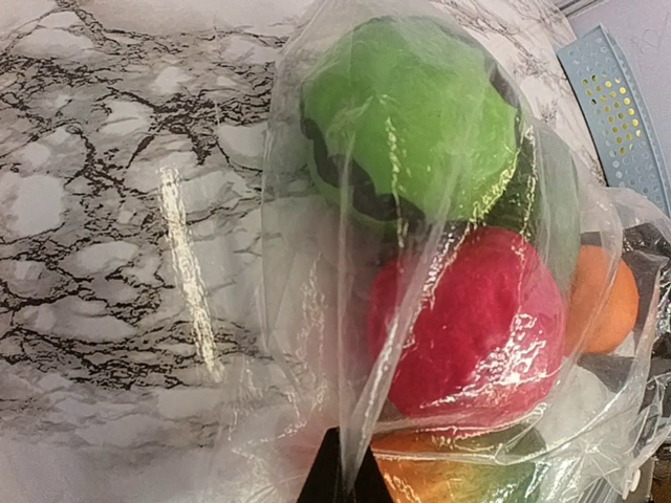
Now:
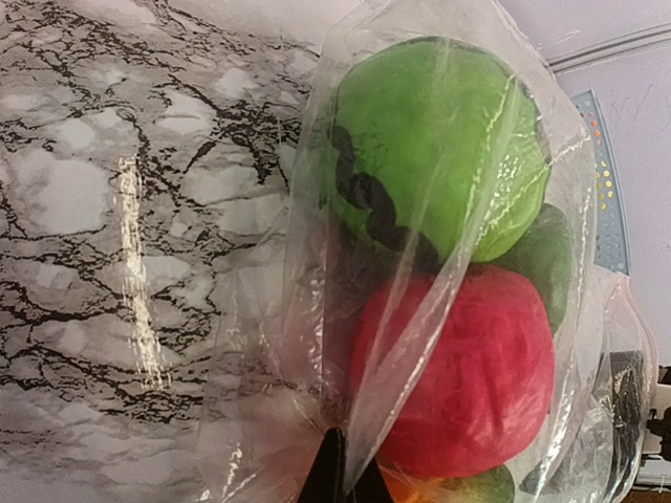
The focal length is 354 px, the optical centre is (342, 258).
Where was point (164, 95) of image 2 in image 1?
[104, 106]
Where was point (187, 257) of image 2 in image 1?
[134, 239]
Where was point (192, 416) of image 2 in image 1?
[150, 383]
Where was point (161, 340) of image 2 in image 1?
[117, 314]
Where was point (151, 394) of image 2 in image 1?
[112, 363]
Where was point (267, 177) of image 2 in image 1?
[207, 157]
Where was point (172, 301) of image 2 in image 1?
[124, 279]
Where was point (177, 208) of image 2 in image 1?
[123, 198]
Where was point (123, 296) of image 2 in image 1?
[82, 279]
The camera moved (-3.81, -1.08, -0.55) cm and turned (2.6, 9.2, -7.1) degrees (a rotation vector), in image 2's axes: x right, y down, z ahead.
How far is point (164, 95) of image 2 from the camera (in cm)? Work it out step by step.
Match in image 1: (104, 106)
Lens distortion: too large to triangulate
Depth by eye ≈ 9.4 cm
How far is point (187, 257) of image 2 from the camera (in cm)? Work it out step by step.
Match in image 1: (134, 239)
Lens distortion: too large to triangulate
Depth by eye ≈ 9.7 cm
